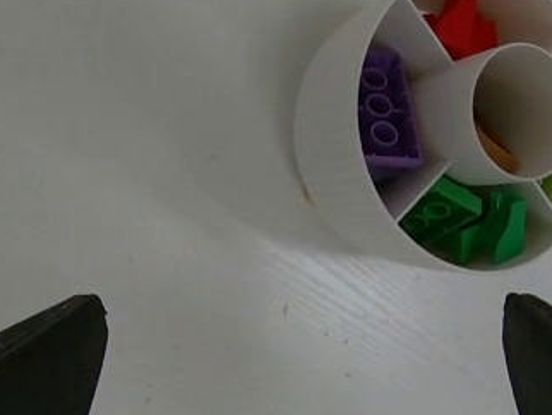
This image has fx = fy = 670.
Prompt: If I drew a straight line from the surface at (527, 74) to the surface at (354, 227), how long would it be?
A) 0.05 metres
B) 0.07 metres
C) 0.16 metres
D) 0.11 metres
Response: D

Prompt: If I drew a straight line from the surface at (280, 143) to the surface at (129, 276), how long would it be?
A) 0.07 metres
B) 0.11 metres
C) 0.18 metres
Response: B

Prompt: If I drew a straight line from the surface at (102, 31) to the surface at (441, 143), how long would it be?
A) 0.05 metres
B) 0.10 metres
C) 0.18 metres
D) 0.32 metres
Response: C

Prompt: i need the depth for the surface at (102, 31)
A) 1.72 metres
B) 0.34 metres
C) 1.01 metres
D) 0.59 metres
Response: B

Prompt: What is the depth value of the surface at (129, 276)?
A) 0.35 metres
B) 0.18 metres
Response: A

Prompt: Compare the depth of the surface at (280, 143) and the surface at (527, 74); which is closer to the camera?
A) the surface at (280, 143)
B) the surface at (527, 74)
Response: B

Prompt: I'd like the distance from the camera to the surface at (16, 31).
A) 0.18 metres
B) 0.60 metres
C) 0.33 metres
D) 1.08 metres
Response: C

